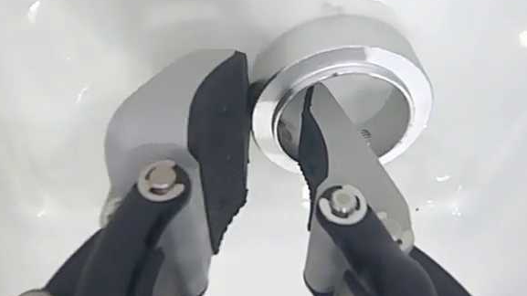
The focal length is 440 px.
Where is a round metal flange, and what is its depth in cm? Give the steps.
Position in the image: (384, 113)
Edges: (255, 99), (429, 81)
Size in the image = √((429 − 255)² + (99 − 81)²) = 175 px
True size ≈ 4.7 cm
Distance = focal length × true size / size in the image = 440 × 4.7 / 175 = 11.8 cm
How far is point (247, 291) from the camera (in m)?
0.198
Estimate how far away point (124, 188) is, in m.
0.092
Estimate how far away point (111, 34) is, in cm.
10.6
